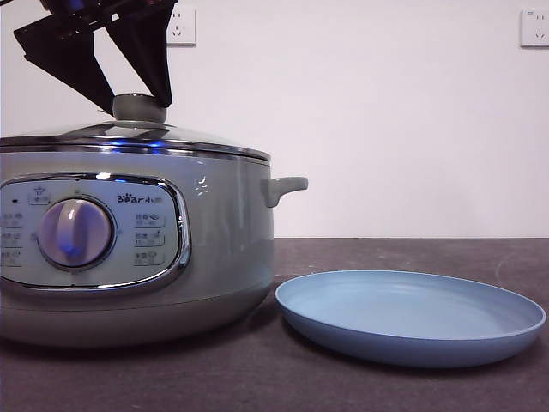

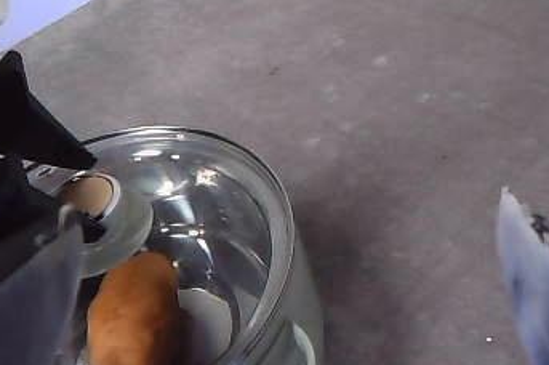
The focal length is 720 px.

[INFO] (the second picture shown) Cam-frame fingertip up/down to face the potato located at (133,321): down
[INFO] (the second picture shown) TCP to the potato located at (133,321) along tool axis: 0.256m
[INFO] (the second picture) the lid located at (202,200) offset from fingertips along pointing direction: 0.362m
